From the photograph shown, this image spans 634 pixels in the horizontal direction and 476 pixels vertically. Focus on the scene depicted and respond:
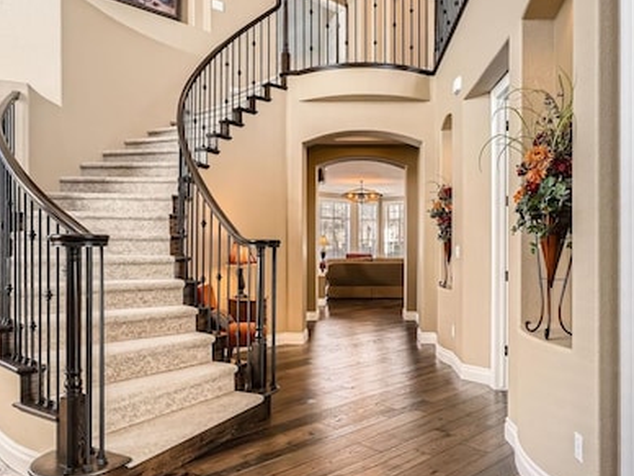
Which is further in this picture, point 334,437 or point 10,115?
point 10,115

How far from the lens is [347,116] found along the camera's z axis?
6493mm

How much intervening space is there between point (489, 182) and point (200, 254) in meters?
3.15

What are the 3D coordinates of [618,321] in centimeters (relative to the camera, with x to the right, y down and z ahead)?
(120, 33, 203)

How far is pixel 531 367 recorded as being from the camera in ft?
8.76

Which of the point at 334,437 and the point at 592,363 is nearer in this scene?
the point at 592,363

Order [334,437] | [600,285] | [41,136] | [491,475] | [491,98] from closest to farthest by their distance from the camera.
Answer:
[600,285] → [491,475] → [334,437] → [491,98] → [41,136]

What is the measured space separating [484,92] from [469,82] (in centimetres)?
16

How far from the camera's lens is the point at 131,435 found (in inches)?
120

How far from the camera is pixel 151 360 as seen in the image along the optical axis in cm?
354

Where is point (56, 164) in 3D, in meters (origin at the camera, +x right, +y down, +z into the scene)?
(-2.52, -0.71, 5.49)

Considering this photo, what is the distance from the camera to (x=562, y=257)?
2901mm

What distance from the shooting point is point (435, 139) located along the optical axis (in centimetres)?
630

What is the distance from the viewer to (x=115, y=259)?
4141 millimetres

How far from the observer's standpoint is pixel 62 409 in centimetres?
270

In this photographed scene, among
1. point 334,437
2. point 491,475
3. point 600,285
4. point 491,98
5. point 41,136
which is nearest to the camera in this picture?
point 600,285

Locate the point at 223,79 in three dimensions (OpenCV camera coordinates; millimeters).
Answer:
(-1186, -2040, 7062)

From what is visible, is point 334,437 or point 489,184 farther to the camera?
point 489,184

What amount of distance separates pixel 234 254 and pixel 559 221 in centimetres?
408

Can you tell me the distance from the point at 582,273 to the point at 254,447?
7.12ft

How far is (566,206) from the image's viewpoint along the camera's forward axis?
7.90ft

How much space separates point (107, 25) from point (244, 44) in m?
2.23

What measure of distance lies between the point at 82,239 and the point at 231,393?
62.9 inches
